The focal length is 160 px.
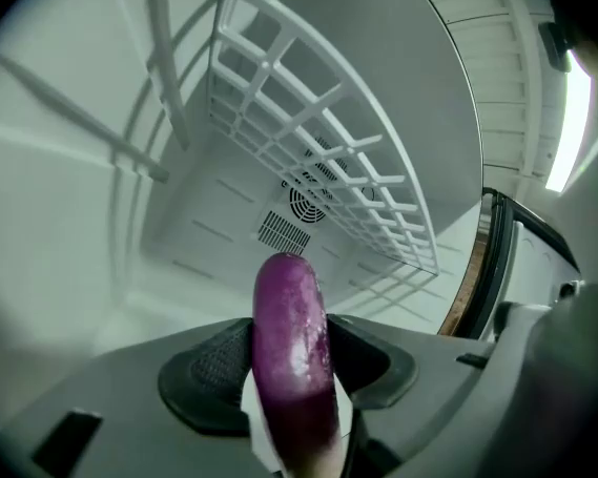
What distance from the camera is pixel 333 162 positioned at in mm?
117

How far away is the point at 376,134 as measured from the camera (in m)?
0.215

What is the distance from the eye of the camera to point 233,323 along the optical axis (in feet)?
0.258

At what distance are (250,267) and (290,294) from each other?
161 millimetres

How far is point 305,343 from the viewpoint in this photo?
2.91 inches

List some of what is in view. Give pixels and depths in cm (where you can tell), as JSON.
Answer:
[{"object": "fan vent", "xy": [302, 201], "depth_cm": 24.3}, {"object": "white wire shelf", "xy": [338, 173]}, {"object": "open white fridge", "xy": [191, 226], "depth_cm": 17.4}, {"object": "glossy purple eggplant", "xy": [292, 352], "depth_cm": 7.0}]

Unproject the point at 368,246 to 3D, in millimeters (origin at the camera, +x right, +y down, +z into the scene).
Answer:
(149, 16, 328)

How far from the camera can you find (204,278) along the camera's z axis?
0.197m

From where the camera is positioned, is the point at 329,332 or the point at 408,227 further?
the point at 408,227

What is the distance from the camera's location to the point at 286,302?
0.083 m

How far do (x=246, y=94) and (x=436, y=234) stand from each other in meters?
0.329

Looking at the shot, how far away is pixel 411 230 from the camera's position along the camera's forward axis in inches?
5.66

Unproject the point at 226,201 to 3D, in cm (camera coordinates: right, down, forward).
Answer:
(-9.3, -4.9, 19.0)

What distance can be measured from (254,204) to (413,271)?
0.923 feet

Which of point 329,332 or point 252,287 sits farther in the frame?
point 252,287

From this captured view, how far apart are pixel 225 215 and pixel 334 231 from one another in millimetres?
198

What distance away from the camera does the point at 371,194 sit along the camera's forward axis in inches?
12.83

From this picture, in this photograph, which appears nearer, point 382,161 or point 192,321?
point 192,321
